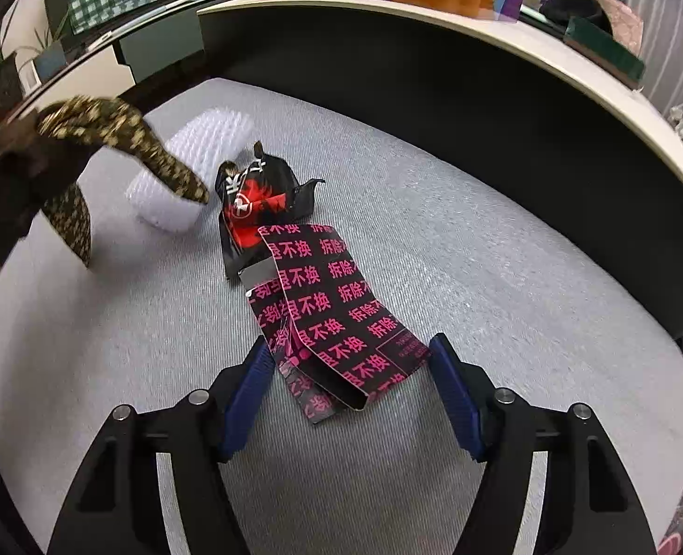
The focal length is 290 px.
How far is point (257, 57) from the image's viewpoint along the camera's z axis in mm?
208

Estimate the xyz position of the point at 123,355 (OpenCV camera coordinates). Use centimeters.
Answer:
(-11.9, 4.3, 11.9)

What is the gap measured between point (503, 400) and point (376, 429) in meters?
0.06

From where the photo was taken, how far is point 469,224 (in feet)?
0.51

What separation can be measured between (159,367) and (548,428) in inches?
6.38

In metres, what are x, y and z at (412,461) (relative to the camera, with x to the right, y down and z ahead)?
(0.029, 0.078, 0.101)

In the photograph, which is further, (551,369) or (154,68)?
(154,68)

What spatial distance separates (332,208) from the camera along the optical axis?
160 millimetres

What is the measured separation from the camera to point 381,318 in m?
0.12

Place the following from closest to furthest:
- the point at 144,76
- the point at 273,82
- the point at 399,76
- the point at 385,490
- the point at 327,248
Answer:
the point at 385,490 → the point at 327,248 → the point at 399,76 → the point at 273,82 → the point at 144,76

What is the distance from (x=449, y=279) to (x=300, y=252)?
75 mm

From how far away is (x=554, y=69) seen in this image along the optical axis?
0.281ft

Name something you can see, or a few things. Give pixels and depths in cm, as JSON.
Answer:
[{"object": "mat", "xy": [492, 268], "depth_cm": 14.1}]

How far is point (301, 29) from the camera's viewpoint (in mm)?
160

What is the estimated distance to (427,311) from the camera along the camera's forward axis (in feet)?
0.43

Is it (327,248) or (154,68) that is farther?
(154,68)

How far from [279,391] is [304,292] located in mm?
45

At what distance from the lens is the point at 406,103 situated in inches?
6.50
